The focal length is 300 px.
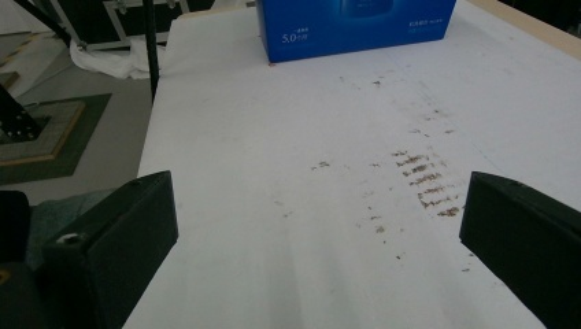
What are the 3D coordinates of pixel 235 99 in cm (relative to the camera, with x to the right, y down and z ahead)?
(-6.2, -7.3, 33.8)

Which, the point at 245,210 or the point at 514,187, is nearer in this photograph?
the point at 514,187

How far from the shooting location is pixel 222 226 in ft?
0.72

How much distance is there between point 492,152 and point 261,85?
246mm

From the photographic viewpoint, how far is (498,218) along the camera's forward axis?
0.258 ft

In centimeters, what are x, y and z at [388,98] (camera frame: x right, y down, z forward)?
(10.6, -7.1, 32.1)

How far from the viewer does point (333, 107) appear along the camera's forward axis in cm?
31.6

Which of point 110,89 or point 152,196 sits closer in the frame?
point 152,196

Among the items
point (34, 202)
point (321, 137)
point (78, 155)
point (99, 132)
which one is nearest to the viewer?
point (321, 137)

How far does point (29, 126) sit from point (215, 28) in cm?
132.1

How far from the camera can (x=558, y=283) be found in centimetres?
6.3

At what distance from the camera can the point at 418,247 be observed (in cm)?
20.0

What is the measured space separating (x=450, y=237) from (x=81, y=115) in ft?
5.66

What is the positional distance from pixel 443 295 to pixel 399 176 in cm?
9.6

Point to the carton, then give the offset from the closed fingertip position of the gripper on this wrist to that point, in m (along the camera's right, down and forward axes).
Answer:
(355, 23), offset (0.073, -0.182, 0.259)

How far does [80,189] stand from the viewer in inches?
44.62

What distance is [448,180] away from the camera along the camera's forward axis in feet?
0.78

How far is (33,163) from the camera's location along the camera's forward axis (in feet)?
4.09
